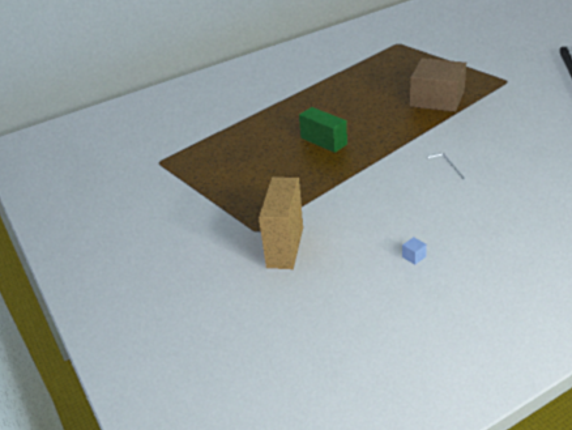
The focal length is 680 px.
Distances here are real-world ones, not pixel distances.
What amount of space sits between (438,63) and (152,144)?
492 millimetres

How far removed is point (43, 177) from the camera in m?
1.066

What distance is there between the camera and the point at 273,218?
0.798 metres

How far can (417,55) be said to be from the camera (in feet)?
4.206

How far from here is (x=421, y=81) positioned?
1.098 m

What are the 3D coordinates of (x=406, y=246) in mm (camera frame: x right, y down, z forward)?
(148, 38, 830)

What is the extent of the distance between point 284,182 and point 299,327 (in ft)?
0.620

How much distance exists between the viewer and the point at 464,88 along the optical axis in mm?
1151

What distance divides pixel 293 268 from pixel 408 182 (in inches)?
9.31

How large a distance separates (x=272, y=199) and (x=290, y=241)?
5.6 cm

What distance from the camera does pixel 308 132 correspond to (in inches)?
41.83

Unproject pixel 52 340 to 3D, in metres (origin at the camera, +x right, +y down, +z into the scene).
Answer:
(-0.591, 0.318, 1.712)

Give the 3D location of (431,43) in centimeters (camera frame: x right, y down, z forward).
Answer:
(28.2, -33.2, 132.0)

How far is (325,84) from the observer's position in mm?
1224

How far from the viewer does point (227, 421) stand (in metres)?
0.677

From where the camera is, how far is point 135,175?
1.046 metres
